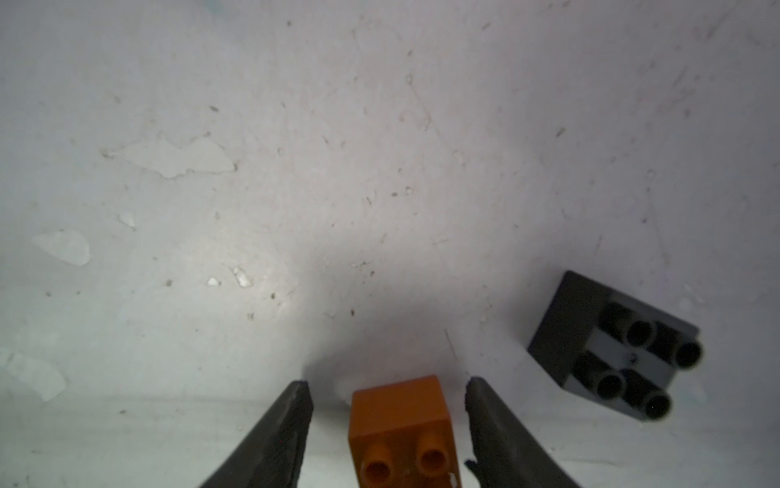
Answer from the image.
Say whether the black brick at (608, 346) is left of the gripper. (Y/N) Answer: N.
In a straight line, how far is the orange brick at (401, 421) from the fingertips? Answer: Approximately 12 mm.
